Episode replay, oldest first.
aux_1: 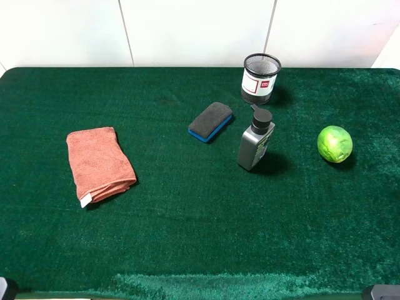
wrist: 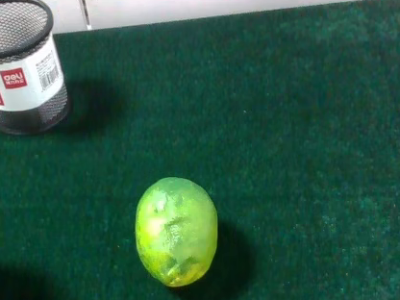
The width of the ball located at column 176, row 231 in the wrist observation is 58 mm.
